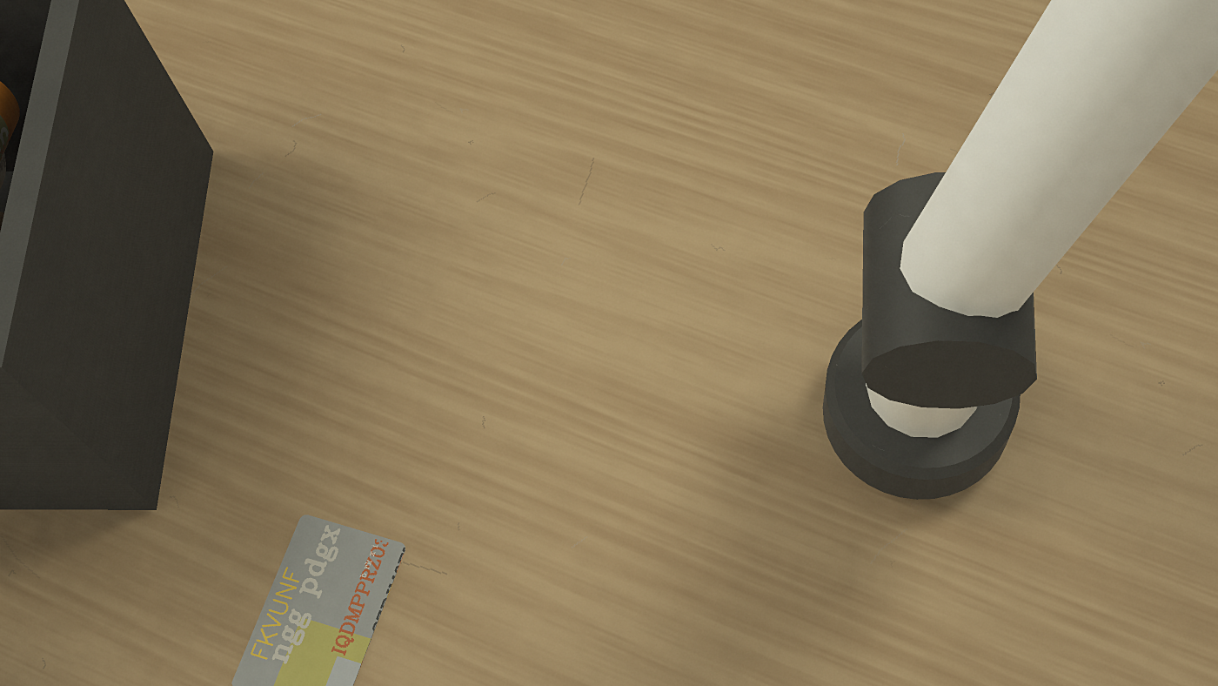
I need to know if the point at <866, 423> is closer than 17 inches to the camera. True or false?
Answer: False
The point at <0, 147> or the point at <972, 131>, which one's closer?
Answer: The point at <972, 131>
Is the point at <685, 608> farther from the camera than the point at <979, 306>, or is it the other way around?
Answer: The point at <685, 608>
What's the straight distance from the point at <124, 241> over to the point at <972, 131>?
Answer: 15.3 inches
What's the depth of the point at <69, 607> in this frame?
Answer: 28.5 inches
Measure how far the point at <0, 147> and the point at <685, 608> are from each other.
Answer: 14.4 inches
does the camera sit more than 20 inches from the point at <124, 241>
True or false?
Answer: True
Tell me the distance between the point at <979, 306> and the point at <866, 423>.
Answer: 5.4 inches
